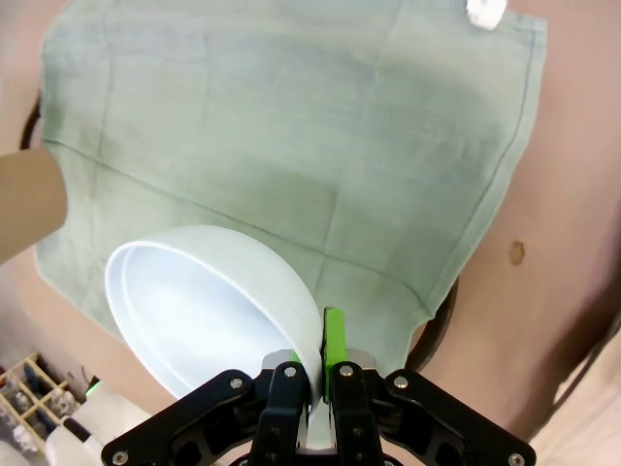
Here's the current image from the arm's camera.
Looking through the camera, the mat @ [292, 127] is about 0.213 m away.
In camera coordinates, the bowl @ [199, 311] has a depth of 0.167 m.
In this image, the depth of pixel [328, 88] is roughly 0.196 m.
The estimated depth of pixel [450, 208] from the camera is 0.188 m.
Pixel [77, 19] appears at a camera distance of 0.224 m.
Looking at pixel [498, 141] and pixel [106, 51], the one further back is pixel [106, 51].
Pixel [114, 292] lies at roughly 0.150 m from the camera.
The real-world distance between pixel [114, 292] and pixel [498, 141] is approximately 0.210 m.
